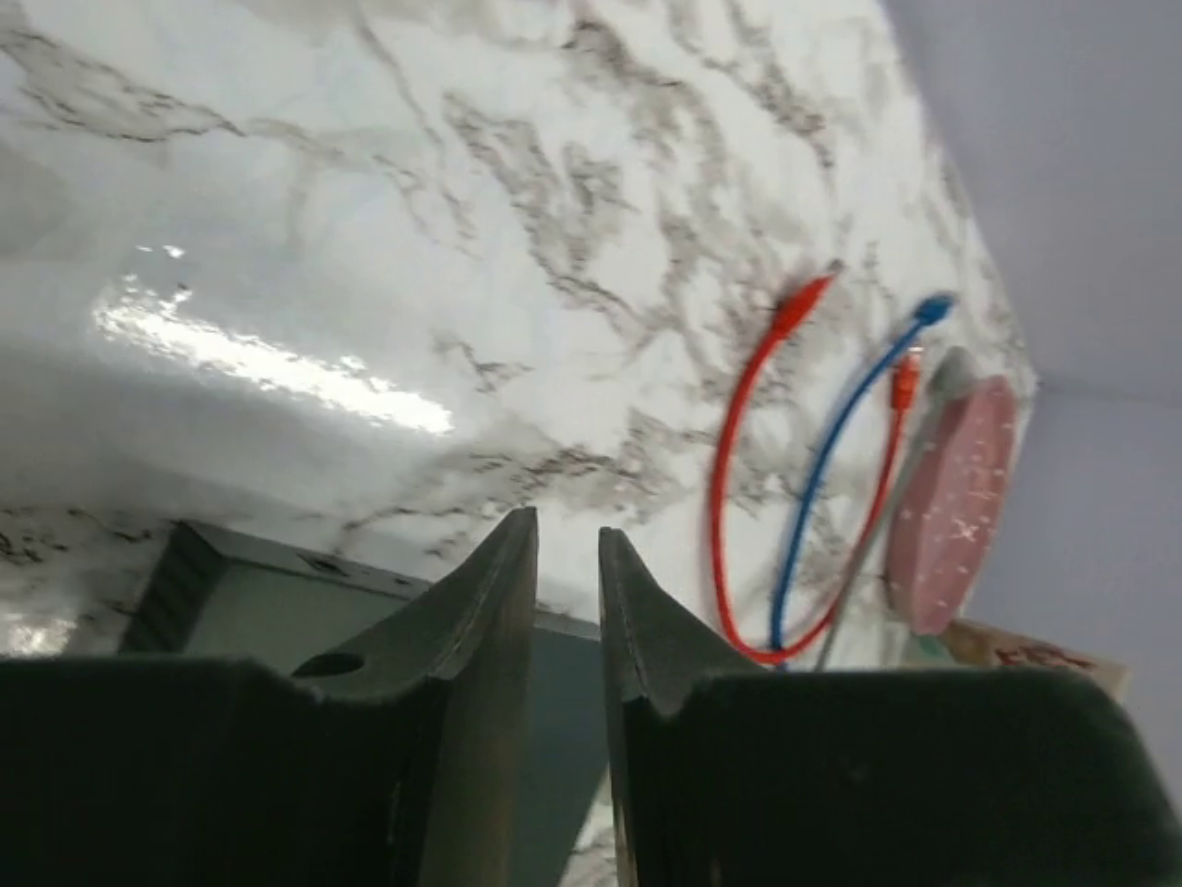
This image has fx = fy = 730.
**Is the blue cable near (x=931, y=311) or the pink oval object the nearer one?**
the blue cable

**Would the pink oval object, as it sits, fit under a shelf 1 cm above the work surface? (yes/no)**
no

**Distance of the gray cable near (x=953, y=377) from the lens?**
48.0 cm

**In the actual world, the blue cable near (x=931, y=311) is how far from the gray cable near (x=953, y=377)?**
8.3 cm

